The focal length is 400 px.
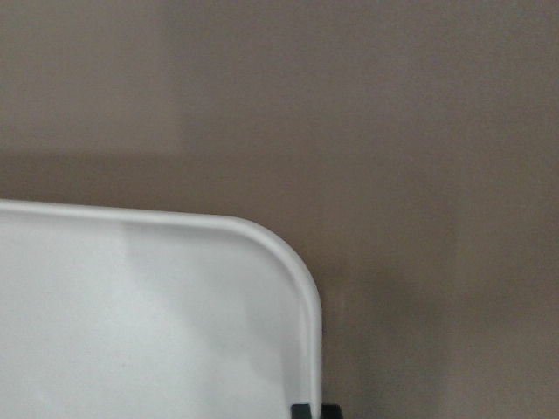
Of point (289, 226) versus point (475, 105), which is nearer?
point (475, 105)

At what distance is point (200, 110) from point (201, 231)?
0.164 feet

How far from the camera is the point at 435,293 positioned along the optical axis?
0.504 ft

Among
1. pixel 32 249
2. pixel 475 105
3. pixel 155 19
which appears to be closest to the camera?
pixel 475 105

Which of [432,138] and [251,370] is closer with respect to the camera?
[432,138]

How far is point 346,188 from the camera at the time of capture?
154 millimetres

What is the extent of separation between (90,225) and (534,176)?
6.96 inches

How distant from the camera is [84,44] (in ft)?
0.566

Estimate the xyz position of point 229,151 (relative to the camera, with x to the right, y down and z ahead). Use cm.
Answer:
(-2.1, -2.3, 16.4)

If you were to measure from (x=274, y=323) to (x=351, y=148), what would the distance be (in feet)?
0.258

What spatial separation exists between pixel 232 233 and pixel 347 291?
0.052m

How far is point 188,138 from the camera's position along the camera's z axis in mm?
168

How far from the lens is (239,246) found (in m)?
0.168

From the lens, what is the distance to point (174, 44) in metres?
0.160

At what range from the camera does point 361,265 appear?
15.9 cm

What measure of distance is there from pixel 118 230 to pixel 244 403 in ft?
0.309

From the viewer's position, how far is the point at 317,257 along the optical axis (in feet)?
0.536

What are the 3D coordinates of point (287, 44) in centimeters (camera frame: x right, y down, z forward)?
(0.3, -6.0, 14.7)

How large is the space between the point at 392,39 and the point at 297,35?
33 mm

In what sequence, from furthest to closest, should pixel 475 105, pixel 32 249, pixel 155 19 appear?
pixel 32 249
pixel 155 19
pixel 475 105

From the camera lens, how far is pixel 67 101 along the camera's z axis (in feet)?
0.598

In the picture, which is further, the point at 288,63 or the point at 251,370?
the point at 251,370

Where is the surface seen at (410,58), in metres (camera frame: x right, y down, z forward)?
(0.044, -0.051, 0.137)
